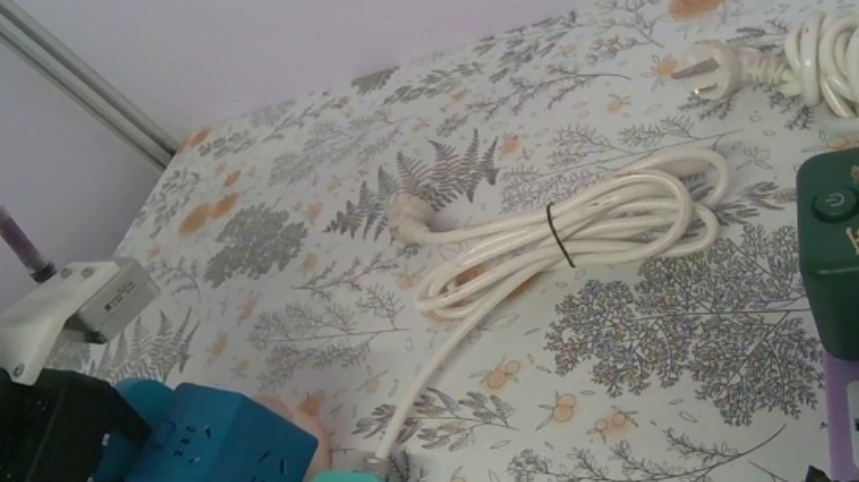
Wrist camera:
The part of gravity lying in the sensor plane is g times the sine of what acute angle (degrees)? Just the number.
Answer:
52
